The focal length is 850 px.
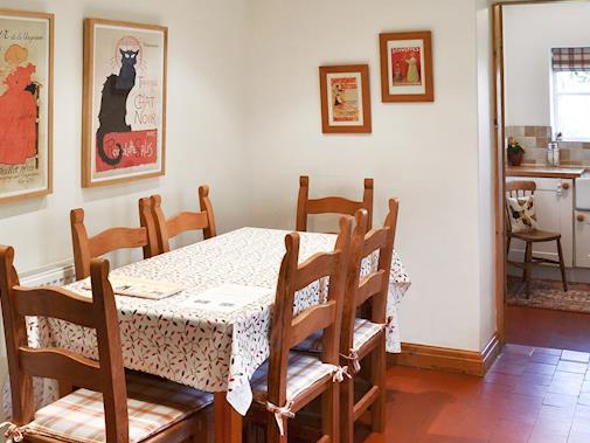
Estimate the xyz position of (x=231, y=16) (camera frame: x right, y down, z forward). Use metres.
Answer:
(-0.34, -1.10, 4.57)

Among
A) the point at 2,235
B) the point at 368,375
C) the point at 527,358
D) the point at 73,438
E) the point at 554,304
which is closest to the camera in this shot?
the point at 73,438

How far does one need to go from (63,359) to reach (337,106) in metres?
2.45

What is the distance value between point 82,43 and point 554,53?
14.2 feet

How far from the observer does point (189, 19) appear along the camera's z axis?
421 centimetres

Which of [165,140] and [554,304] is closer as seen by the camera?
[165,140]

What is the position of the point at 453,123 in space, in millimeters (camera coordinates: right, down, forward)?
(803, -496, 4273)

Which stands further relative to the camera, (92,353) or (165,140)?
(165,140)

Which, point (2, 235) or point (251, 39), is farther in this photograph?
point (251, 39)

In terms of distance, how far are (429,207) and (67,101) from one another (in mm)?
1929

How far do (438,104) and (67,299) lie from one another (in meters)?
2.48

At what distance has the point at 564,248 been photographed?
6257 millimetres

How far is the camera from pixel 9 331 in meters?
2.57

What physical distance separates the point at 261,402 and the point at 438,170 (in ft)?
6.36

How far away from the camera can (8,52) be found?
3.10 m

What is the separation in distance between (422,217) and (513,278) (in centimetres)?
231

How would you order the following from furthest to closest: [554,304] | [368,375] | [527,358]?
[554,304], [527,358], [368,375]

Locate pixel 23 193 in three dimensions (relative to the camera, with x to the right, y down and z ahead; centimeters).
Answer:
(-103, -11, 323)

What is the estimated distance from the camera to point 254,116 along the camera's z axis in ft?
15.7

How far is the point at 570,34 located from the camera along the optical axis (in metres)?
6.49

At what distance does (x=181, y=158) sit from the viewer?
13.9 ft

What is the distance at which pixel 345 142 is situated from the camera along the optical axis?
455 centimetres

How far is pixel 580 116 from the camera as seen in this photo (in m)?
6.78
